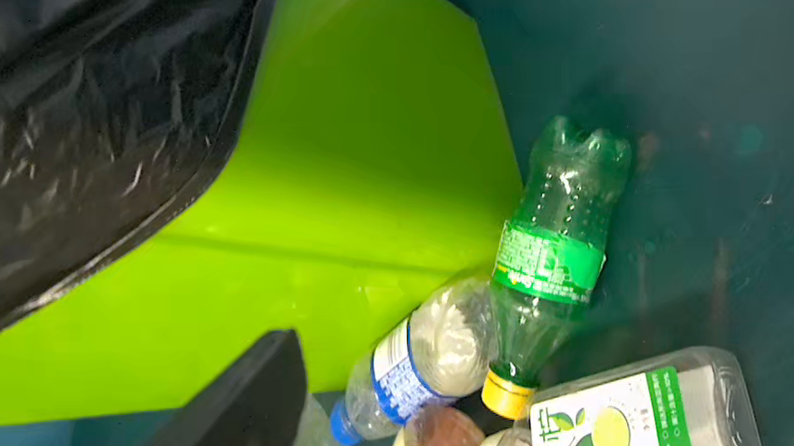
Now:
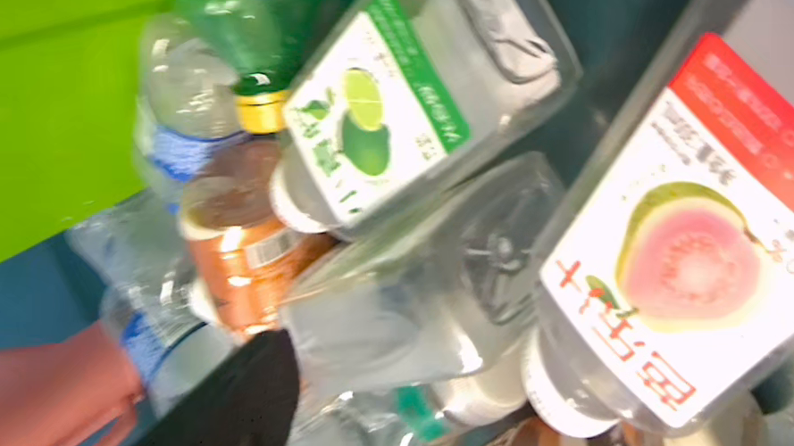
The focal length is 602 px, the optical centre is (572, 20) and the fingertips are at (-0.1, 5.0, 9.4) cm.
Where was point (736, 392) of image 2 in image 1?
out of view
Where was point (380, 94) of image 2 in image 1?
[629, 438]
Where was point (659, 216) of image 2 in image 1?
out of view
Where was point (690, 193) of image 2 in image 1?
out of view
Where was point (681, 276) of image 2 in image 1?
out of view
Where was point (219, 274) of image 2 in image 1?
out of view
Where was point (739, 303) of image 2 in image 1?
out of view
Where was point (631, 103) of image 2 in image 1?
out of view
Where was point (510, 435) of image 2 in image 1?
out of view
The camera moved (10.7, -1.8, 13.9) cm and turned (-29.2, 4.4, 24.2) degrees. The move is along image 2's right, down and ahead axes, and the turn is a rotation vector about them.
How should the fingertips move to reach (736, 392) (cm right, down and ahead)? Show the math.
Match in image 1: out of view, so can't triangulate
Depth by eye: about 14.4 cm
Right of the camera: about 3.9 cm
Down from the camera: about 8.4 cm
Offset = (right, down, depth) - fingertips = (3.9, 8.4, 14.4) - (-0.1, 5.0, 9.4) = (4.0, 3.4, 5.0) cm
Between the fingers? no
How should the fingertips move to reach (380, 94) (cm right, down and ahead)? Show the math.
Match in image 1: (629, 438)
Lens distortion: small
With the camera's turn undone = (629, 438) rotated by (29.2, -4.4, -24.2) degrees = (657, 46)
Parallax in x = 657 - 380 = 277 px
Pixels from centre = 657 - 572 = 85 px
Depth = (focal length * move right - pixels from centre * move ahead) / parallax = (602 * 10.7 - 85 * 13.9) / 277 = (6441.4 - 1181.5) / 277 = 5259.9 / 277 = 19.0 cm
Right of the camera = (x - centre x) * depth / focal length = (380 - 572) * 19.0 / 602 = -6.1 cm
Down from the camera = (y - centre y) * depth / focal length = (94 - 20) * 19.0 / 602 = 2.3 cm
Offset = (right, down, depth) - fingertips = (-6.1, 2.3, 19.0) - (-0.1, 5.0, 9.4) = (-6.0, -2.7, 9.6) cm
Between the fingers? no
